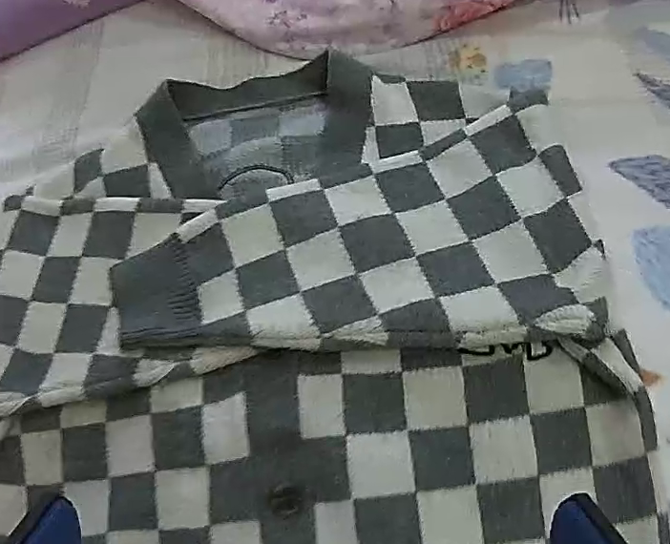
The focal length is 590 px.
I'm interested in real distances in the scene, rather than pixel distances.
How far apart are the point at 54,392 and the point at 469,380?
0.33 m

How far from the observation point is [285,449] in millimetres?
412

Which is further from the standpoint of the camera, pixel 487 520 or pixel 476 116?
pixel 476 116

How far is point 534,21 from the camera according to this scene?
57.2 cm

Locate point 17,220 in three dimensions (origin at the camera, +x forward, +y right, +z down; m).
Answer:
(0.527, -0.315, -0.058)

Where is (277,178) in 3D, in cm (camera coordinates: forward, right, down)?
(52.7, -5.2, -8.5)

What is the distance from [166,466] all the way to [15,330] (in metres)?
0.20

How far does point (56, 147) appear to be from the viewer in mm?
595

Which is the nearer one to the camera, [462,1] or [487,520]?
[487,520]

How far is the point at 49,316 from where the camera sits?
483mm

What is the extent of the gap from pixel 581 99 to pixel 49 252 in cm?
52.8

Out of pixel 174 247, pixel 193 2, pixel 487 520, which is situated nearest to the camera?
pixel 487 520

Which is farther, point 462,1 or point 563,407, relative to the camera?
point 462,1

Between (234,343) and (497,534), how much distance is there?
0.24 meters

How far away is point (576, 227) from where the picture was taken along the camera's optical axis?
0.44 m

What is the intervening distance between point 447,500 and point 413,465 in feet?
0.12

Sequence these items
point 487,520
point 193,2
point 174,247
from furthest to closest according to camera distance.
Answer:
point 193,2, point 174,247, point 487,520

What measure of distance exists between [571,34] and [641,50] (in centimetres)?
8.0

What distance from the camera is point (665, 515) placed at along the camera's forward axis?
0.35 m

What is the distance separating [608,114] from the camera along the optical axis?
0.51 meters

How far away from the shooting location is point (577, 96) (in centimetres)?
52.2

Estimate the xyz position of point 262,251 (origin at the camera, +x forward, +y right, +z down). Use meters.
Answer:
(0.478, -0.058, -0.017)

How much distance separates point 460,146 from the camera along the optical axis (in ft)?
1.65
